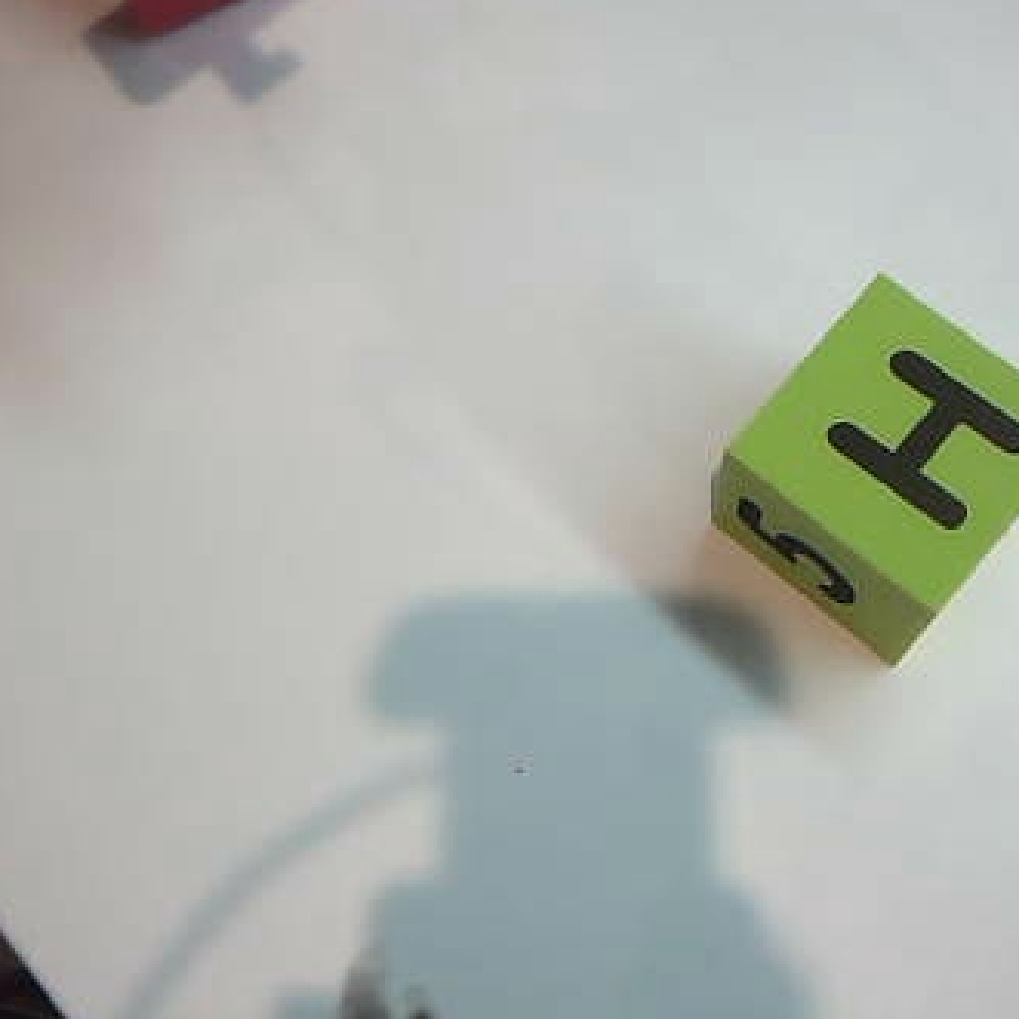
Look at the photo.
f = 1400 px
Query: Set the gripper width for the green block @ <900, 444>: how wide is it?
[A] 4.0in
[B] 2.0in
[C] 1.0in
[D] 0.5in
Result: [B] 2.0in
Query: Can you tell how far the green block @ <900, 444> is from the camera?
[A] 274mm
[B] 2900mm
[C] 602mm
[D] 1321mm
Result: [A] 274mm
